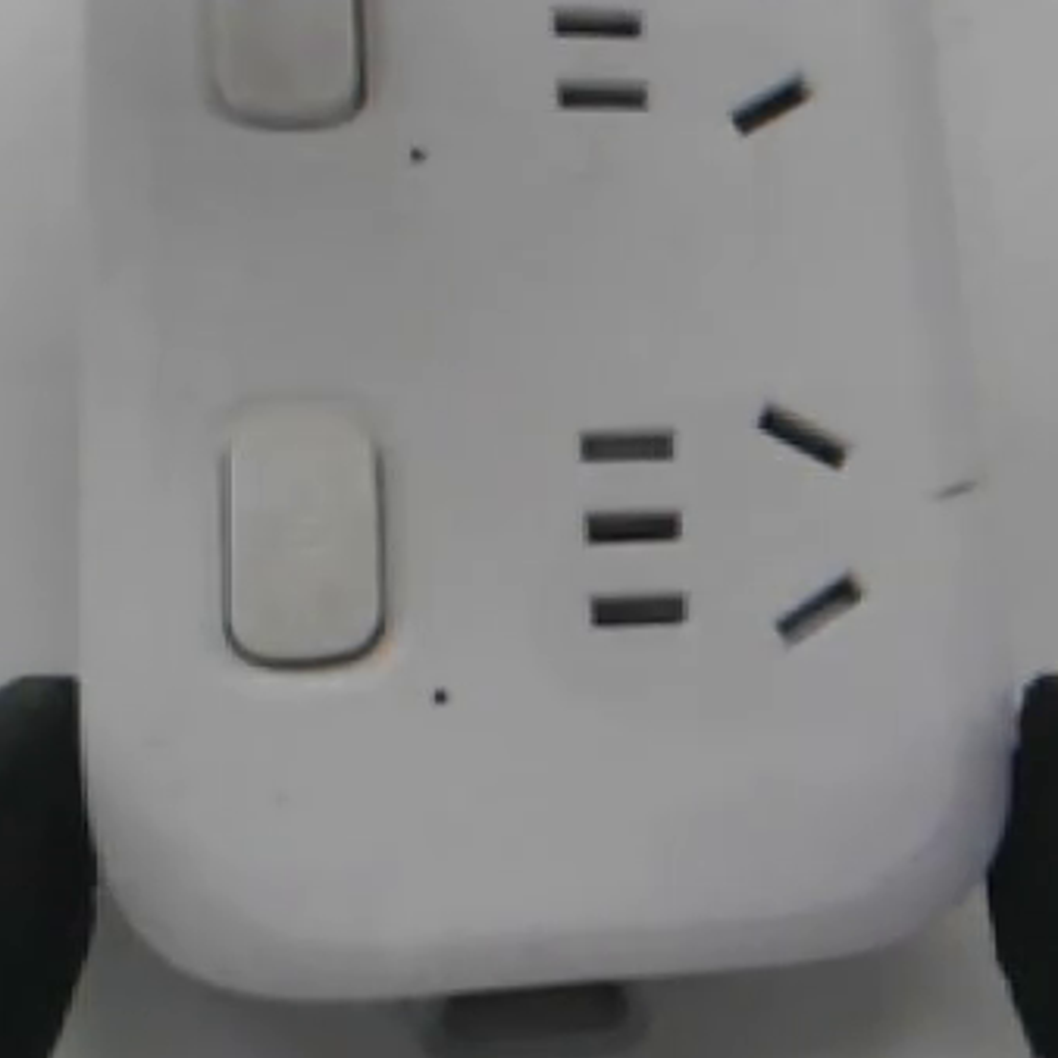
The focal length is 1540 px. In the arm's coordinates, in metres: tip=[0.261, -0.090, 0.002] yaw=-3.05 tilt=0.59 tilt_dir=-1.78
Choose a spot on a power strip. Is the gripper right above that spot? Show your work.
Power strip: at (543, 633)
Spot straight below the gripper: (563, 851)
Error right in the picture ≈ -0.004 m
Error up in the picture ≈ 0.015 m
Picture right, in the arm's axes = (cos(yaw), sin(yaw)) = (cos(-3.05), sin(-3.05)) = (-0.996, -0.091)
Picture up, in the arm's axes = (-sin(yaw), cos(yaw)) = (0.091, -0.996)
Move = error right * picture right + error up * picture up = -0.004 * (-0.996, -0.091) + 0.015 * (0.091, -0.996) = (0.005, -0.015) m
New position = tip + move = (0.261, -0.090) + (0.005, -0.015) = (0.266, -0.105) m
Length of the move = sqrt(0.005^2 + (-0.015)^2) = 0.016 m
Lined up (within 0.02 m)? 0.016 < 0.02, so yes
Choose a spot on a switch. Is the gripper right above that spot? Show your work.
Switch: at (302, 486)
Spot straight below the gripper: (563, 851)
Error right in the picture ≈ -0.022 m
Error up in the picture ≈ 0.026 m
Picture right, in the arm's axes = (cos(yaw), sin(yaw)) = (cos(-3.05), sin(-3.05)) = (-0.996, -0.091)
Picture up, in the arm's axes = (-sin(yaw), cos(yaw)) = (0.091, -0.996)
Move = error right * picture right + error up * picture up = -0.022 * (-0.996, -0.091) + 0.026 * (0.091, -0.996) = (0.024, -0.024) m
New position = tip + move = (0.261, -0.090) + (0.024, -0.024) = (0.285, -0.114) m
Length of the move = sqrt(0.024^2 + (-0.024)^2) = 0.034 m
Lined up (within 0.02 m)? 0.034 >= 0.02, so no
